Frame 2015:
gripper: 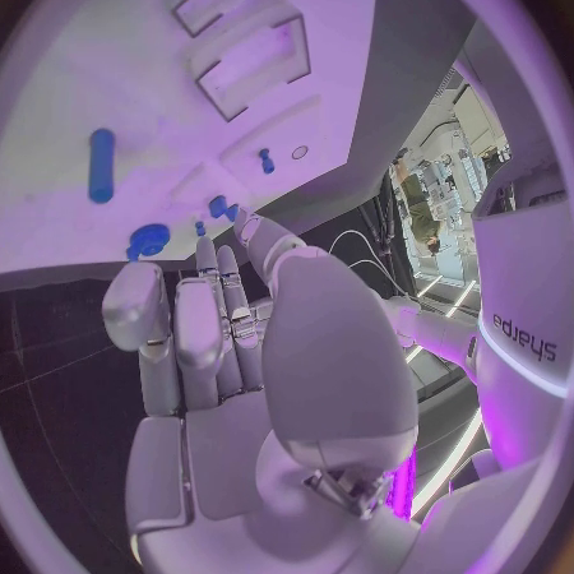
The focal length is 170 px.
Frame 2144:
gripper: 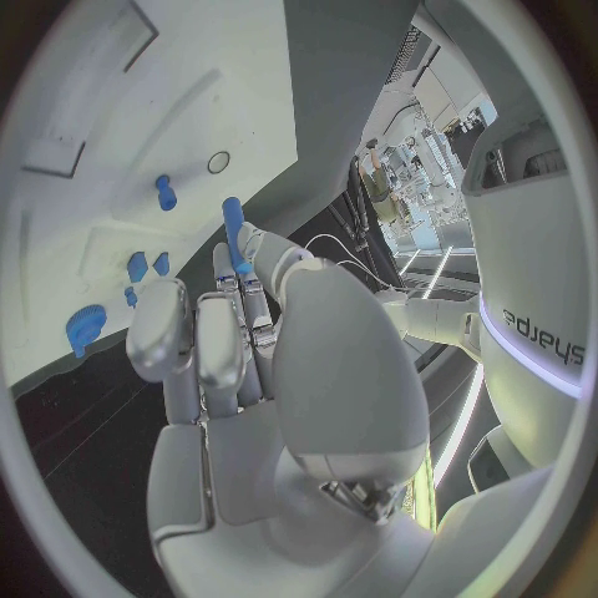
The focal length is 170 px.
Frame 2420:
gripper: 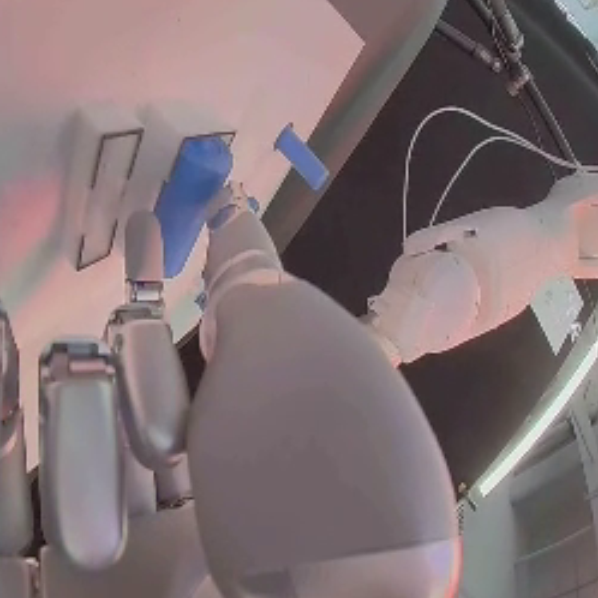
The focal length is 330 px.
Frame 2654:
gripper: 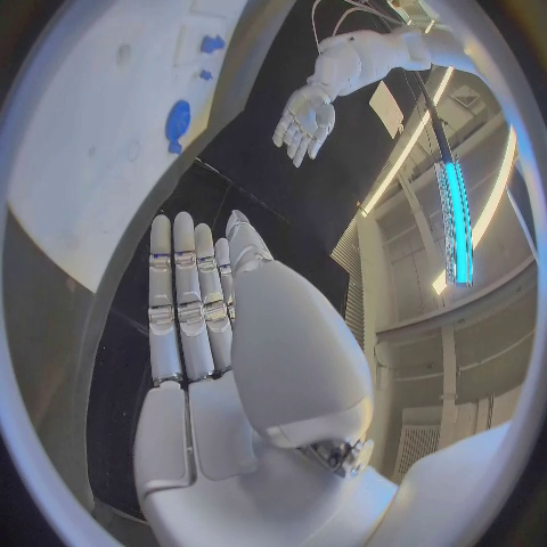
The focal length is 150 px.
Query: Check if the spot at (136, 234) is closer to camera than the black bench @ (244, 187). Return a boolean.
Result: True
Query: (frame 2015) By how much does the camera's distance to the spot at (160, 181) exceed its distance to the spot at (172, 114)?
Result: About 0.05 m
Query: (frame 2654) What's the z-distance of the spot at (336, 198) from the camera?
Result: About 1.01 m
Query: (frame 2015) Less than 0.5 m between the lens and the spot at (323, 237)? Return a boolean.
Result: False
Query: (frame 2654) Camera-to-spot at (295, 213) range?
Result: About 1.06 m
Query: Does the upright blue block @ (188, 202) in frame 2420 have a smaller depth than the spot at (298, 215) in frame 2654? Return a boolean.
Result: True
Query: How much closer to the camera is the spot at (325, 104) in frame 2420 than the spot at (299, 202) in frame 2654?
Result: 0.72 m
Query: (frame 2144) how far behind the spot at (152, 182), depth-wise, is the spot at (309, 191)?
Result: About 0.28 m
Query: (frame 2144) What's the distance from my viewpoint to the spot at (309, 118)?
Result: About 0.15 m
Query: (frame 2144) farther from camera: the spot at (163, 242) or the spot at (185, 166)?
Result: The spot at (163, 242)
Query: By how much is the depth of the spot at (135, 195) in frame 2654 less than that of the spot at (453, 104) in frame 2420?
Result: 0.47 m
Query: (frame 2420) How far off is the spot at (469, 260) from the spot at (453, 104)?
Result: About 0.45 m
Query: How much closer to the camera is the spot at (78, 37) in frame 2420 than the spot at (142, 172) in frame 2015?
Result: 0.04 m
